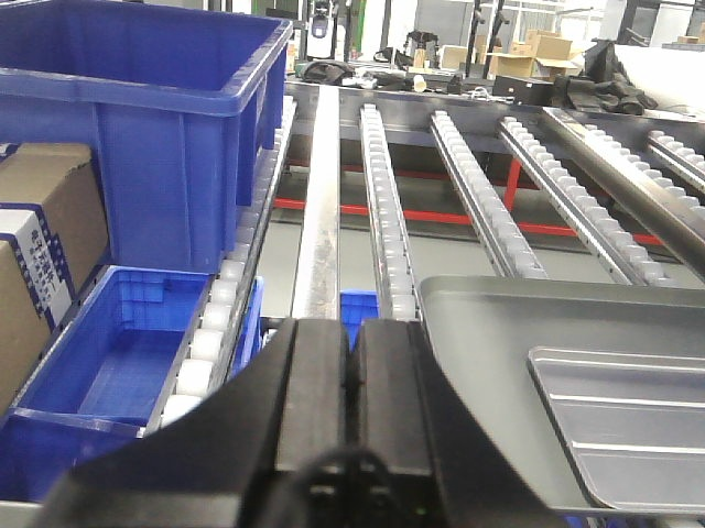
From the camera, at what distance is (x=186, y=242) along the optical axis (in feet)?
1.54

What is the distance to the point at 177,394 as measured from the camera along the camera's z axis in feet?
1.30

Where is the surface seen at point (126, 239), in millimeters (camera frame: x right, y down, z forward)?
(-184, 1, 468)

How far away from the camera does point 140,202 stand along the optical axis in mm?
452

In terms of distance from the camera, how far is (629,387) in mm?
429

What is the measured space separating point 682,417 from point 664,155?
76.5cm

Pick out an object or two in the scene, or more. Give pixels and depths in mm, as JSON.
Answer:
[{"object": "cardboard box", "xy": [40, 242], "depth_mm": 354}, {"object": "deep blue box", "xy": [143, 99], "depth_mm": 402}, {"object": "low blue bin", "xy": [111, 352], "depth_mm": 1315}]

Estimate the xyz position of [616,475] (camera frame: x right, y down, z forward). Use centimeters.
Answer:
(17.7, 15.3, 35.1)

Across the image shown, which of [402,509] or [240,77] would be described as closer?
[402,509]

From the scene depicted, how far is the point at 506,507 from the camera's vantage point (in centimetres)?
6.3

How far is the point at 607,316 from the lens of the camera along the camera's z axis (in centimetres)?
49.3

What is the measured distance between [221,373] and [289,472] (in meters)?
0.35

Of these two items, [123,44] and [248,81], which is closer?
[248,81]

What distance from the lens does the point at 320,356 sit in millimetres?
101

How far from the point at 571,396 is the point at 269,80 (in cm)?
52.7

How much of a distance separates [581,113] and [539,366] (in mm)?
829

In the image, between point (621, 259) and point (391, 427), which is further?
point (621, 259)

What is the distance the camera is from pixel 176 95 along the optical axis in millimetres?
402
